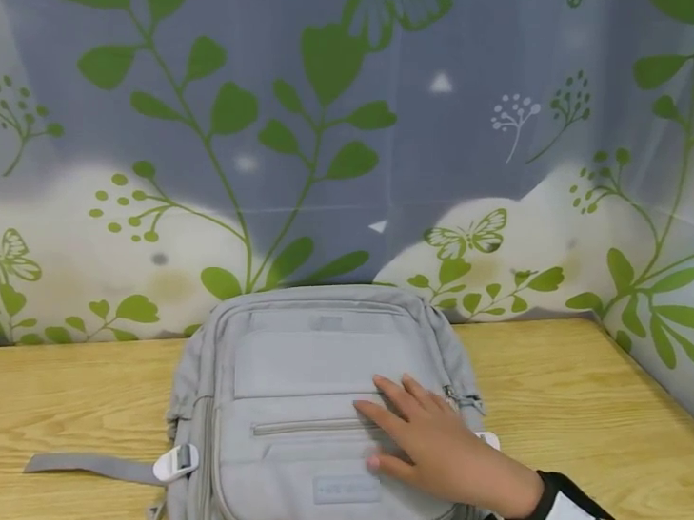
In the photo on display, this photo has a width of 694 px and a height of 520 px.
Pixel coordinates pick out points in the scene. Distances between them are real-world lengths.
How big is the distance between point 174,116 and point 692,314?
0.651m

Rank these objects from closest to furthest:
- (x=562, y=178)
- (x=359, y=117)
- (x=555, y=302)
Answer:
1. (x=359, y=117)
2. (x=562, y=178)
3. (x=555, y=302)

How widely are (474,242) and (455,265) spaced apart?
52 millimetres

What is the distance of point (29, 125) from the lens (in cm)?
50.9

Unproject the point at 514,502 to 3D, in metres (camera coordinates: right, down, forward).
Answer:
(0.122, 0.196, 0.338)

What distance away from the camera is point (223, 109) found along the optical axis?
0.520 meters

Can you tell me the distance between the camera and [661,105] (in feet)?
1.856

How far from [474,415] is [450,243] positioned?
263mm

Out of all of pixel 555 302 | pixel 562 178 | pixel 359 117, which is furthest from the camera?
pixel 555 302

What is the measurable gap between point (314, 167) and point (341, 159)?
33mm

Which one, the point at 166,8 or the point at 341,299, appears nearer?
the point at 166,8

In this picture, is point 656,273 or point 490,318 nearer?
point 656,273

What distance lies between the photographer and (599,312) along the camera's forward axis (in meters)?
0.786

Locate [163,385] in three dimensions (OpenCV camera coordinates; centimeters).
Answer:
(-24.4, 18.6, 63.8)

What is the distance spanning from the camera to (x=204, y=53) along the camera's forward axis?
48.9 centimetres

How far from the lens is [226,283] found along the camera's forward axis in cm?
66.6

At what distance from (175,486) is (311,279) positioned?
337 mm

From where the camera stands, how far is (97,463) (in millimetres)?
514

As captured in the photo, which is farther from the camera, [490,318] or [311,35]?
[490,318]

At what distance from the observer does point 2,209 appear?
0.577m

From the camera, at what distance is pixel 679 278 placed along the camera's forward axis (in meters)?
0.642

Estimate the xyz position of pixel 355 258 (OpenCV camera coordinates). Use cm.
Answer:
(1.3, -0.2, 67.2)

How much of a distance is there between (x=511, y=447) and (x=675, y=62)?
52.8cm
